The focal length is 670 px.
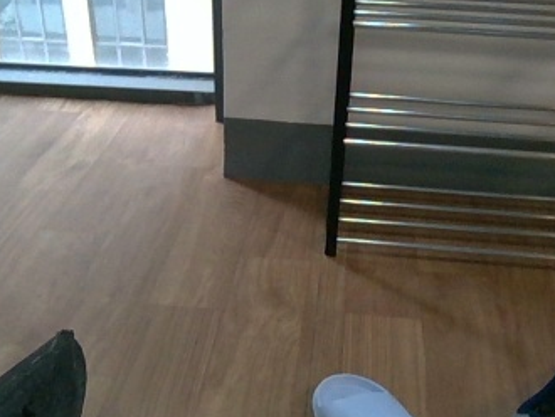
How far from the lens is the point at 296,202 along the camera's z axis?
3.779 feet

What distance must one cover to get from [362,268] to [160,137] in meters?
0.603

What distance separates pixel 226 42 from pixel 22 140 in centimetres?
57.6

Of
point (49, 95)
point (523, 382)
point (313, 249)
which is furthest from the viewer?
point (49, 95)

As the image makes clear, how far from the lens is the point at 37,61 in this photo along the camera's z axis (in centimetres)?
184.2

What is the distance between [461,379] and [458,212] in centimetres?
37.6

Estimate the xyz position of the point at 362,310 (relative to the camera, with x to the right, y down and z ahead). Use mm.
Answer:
(115, 137, 902)

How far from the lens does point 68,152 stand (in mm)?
1351

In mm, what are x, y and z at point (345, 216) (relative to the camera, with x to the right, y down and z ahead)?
(112, 12, 1101)

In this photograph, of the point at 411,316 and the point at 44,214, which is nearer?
the point at 411,316

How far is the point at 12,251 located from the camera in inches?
40.89

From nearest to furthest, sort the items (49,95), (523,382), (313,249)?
(523,382), (313,249), (49,95)

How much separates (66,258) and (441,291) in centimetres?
55.7

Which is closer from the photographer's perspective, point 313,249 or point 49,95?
point 313,249

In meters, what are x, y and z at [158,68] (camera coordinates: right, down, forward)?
(-0.319, -0.379, 1.821)

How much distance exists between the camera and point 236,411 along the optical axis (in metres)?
0.763

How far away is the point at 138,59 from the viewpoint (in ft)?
5.974

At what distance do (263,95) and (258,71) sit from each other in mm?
40

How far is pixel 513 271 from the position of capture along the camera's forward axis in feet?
3.152

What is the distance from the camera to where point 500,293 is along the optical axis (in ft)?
3.024

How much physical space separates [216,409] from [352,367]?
172mm

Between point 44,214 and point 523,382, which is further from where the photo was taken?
point 44,214

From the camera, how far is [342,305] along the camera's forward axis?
913 mm
